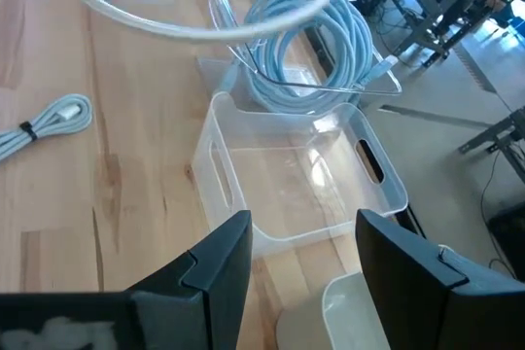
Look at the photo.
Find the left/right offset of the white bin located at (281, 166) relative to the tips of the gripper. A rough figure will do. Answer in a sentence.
The off-center distance of the white bin located at (281, 166) from the gripper centerline is 0.01 m left.
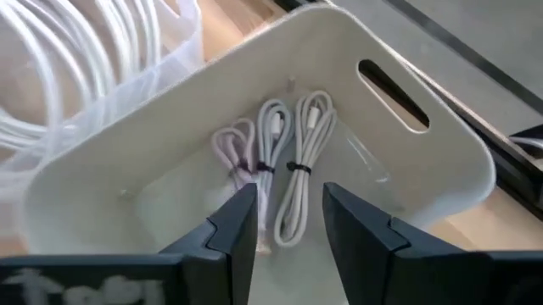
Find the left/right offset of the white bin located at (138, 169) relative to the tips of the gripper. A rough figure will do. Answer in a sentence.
The off-center distance of the white bin located at (138, 169) from the gripper centerline is 0.09 m left.
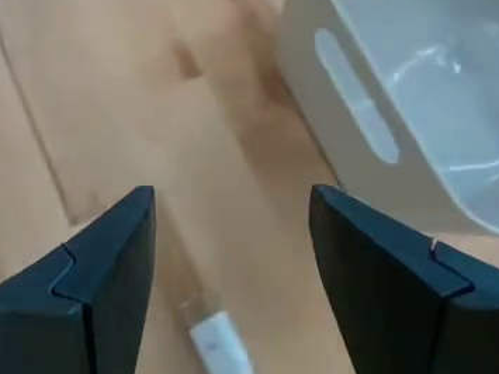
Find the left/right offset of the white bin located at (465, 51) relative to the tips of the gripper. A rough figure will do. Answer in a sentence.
The off-center distance of the white bin located at (465, 51) from the gripper centerline is 0.14 m right.
